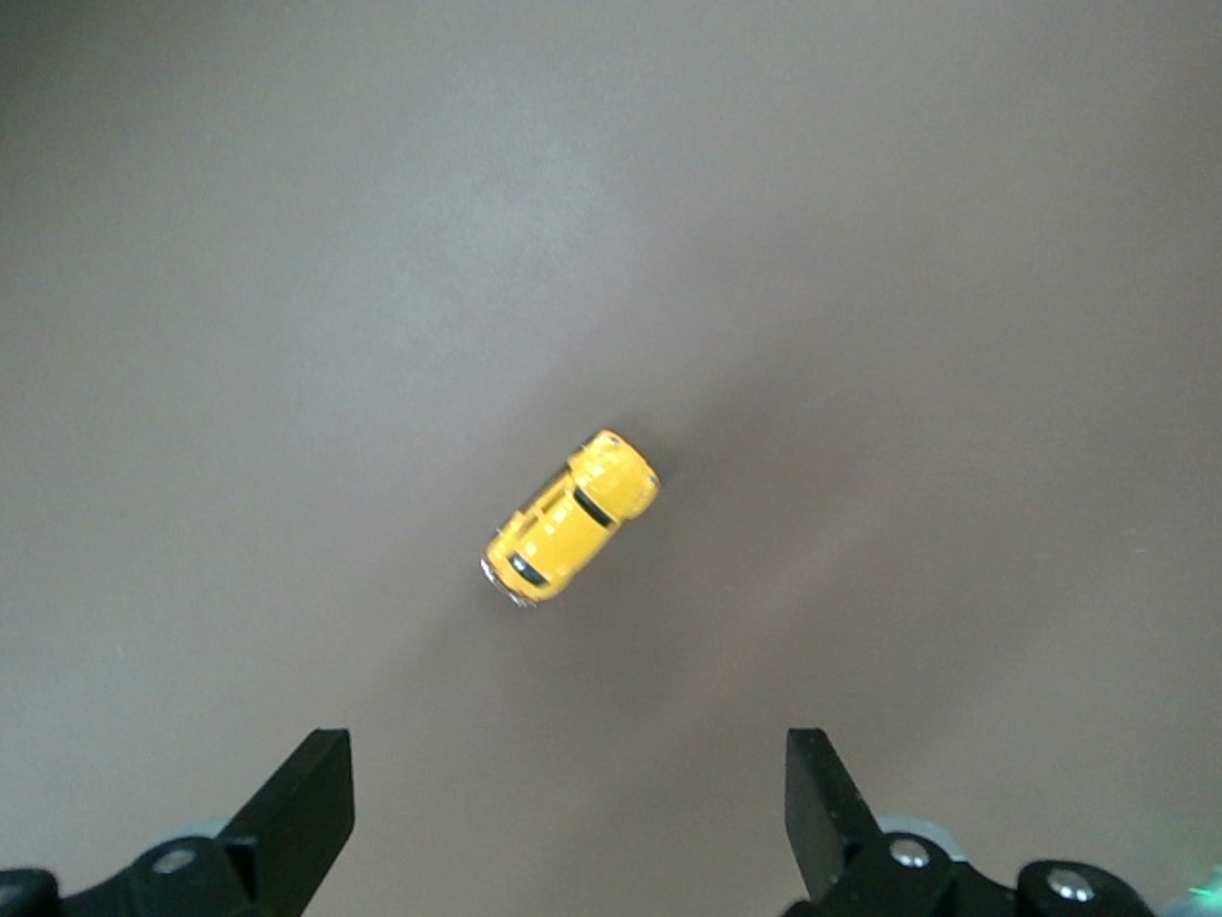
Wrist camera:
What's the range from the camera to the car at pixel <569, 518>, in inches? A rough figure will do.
16 inches
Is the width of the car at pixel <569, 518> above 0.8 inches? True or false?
true
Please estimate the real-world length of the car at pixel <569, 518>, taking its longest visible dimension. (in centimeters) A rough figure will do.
11 centimeters
